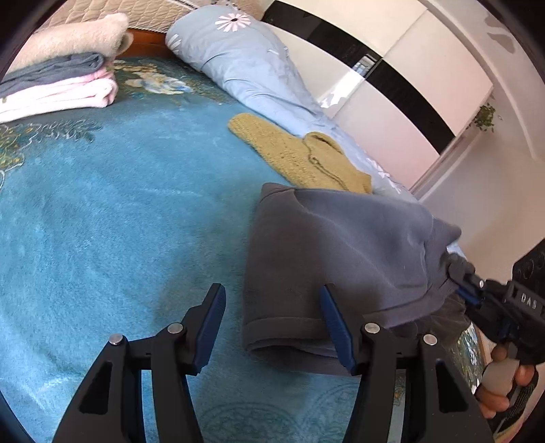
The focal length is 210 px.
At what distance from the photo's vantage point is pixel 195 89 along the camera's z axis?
461mm

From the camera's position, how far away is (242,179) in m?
0.262

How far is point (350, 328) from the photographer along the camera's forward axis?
0.247 feet

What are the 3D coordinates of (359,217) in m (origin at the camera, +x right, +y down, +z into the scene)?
(0.075, -0.014, 0.166)

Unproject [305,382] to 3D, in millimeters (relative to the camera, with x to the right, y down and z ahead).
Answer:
(24, 107, 123)

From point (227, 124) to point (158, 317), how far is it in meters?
0.383

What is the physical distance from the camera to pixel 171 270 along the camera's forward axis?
0.430 feet

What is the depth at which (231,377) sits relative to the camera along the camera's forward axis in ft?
0.343

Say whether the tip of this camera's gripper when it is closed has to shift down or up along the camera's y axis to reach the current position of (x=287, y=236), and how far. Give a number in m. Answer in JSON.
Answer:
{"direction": "up", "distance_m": 0.033}

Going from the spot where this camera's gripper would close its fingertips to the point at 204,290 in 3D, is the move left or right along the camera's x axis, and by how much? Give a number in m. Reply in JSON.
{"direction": "left", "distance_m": 0.046}

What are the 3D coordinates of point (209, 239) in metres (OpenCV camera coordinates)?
(-0.051, 0.004, 0.169)

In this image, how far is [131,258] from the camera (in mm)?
117

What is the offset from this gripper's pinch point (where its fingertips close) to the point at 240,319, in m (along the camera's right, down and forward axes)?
(-0.021, 0.024, 0.006)

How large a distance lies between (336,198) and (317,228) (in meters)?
0.039

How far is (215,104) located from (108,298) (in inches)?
19.86

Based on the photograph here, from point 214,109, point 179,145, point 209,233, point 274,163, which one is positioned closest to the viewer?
point 209,233

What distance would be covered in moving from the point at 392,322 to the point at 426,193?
401.4cm

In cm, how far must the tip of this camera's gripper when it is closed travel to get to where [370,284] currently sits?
7.2

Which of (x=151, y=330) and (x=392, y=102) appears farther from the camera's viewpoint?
(x=392, y=102)

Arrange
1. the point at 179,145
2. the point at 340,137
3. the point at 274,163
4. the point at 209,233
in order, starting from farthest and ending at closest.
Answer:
the point at 340,137 > the point at 274,163 > the point at 179,145 > the point at 209,233

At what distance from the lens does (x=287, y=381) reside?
119 mm

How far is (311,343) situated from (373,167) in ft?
2.603

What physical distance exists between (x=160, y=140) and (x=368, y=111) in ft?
5.913

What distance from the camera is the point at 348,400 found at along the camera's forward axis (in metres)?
0.122

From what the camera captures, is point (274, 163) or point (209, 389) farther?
point (274, 163)

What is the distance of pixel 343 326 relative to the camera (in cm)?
7.8
